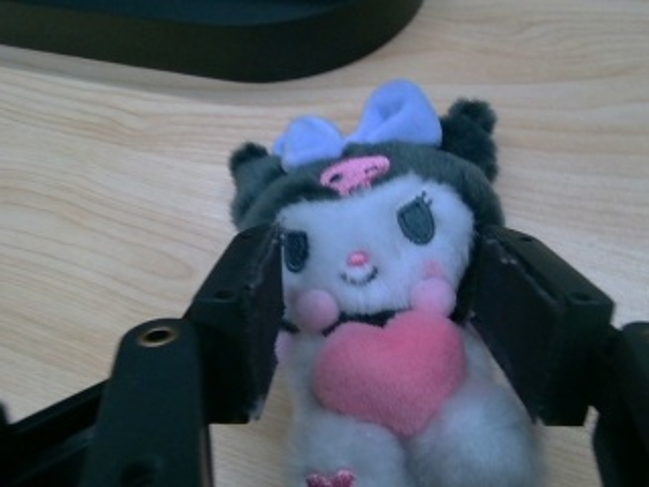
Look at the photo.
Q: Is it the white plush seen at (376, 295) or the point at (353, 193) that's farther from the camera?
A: It would be the point at (353, 193).
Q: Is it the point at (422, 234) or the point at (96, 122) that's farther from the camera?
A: It would be the point at (96, 122).
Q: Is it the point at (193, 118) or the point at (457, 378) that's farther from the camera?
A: It would be the point at (193, 118).
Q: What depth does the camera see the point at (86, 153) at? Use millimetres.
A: Roughly 197 mm.
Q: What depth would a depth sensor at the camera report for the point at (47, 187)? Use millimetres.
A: Somewhere near 191 mm.
